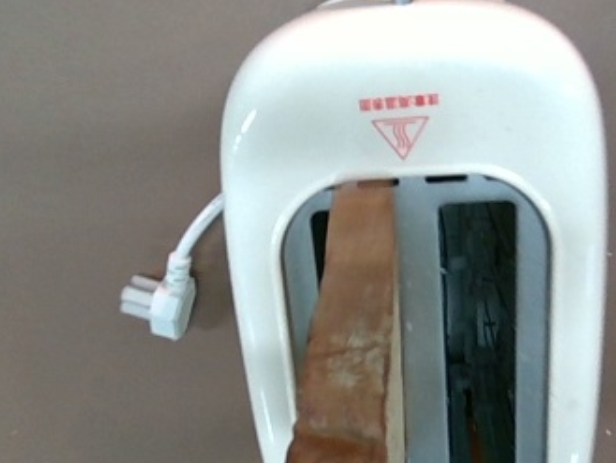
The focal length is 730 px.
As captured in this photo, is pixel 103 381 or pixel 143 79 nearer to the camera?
pixel 143 79

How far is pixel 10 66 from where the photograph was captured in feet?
1.303

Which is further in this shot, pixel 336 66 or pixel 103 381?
pixel 103 381

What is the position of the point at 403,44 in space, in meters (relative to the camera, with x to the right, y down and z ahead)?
(0.028, -0.054, 0.212)

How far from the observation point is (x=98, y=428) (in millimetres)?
463

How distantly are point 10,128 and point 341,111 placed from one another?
252mm

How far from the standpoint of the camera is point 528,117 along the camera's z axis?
0.695 feet

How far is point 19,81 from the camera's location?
399mm

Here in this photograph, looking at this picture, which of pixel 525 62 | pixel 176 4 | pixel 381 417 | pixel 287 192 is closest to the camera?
pixel 381 417

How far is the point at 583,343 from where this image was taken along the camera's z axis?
0.768 ft

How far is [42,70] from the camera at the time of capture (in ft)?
1.297

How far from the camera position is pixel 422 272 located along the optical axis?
237mm

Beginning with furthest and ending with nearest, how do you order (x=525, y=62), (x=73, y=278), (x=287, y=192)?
(x=73, y=278)
(x=287, y=192)
(x=525, y=62)

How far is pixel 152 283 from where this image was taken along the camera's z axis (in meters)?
0.415

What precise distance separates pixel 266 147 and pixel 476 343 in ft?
0.321

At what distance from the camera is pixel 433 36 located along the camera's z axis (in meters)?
0.211

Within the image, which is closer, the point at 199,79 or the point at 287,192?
the point at 287,192

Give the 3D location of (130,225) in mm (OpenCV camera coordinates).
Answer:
(-97, -2, 417)

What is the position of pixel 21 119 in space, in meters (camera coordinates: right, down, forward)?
(-0.149, -0.058, 0.405)

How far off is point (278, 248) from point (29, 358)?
0.908 ft

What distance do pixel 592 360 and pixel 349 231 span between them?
0.389 feet

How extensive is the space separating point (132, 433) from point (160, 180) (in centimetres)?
16.6

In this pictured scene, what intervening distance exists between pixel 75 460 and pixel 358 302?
381 millimetres
